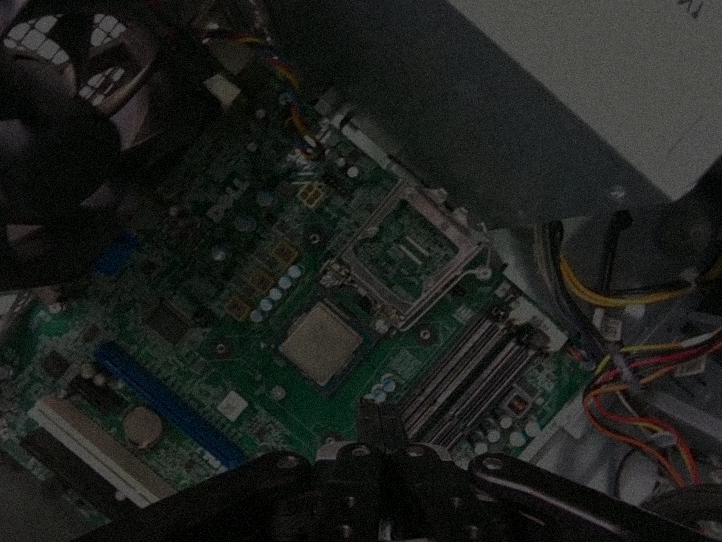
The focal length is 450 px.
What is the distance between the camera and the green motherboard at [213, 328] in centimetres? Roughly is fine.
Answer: Its depth is about 23 cm.
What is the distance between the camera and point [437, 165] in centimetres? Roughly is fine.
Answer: Around 19 cm.
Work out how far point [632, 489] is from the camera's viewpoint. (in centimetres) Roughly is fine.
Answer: It's 25 cm away.
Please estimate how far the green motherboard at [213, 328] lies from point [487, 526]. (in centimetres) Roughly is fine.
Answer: Just about 18 cm.
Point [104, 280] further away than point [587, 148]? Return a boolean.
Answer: True
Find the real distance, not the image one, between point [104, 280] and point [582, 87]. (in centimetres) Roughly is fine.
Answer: My estimate is 23 cm.
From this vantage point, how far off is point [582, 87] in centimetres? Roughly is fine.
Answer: Looks like 9 cm.
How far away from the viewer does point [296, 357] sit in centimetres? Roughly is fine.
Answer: It's about 23 cm away.
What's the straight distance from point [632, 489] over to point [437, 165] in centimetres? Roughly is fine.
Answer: Close to 21 cm.
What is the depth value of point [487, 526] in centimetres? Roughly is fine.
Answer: It's 8 cm away.
